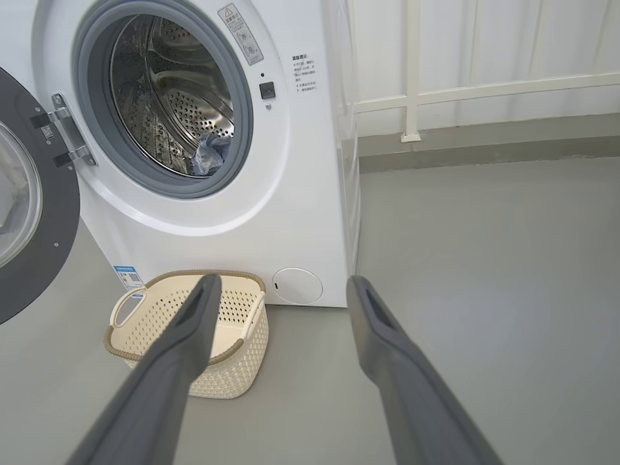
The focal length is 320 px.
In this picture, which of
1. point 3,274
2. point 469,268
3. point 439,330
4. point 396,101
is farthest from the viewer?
point 396,101

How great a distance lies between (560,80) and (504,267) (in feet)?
2.444

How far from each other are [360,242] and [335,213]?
0.355 metres

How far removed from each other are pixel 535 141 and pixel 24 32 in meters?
1.329

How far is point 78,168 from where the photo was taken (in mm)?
556

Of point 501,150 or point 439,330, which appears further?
point 501,150

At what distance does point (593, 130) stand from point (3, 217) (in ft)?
5.019

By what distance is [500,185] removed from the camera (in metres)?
1.018

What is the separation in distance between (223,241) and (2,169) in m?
0.360

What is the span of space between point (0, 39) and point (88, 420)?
0.660 metres

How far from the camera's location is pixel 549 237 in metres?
0.772

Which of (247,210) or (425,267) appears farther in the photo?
(425,267)

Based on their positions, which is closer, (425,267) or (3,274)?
(3,274)

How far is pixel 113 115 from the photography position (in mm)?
548

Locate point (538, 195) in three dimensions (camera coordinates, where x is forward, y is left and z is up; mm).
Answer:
(933, -625, 102)

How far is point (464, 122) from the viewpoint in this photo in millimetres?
1213

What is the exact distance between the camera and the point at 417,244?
2.701 ft

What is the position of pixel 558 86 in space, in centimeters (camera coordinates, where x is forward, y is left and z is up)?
(106.0, -78.0, 46.1)

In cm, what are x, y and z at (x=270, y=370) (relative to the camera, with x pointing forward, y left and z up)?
(56.8, 7.1, -24.8)

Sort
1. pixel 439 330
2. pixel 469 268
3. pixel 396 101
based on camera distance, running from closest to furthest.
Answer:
1. pixel 439 330
2. pixel 469 268
3. pixel 396 101

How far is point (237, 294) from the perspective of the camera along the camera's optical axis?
24.48 inches

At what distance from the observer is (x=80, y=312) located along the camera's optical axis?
78.3cm

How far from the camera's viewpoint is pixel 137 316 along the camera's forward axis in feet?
1.926
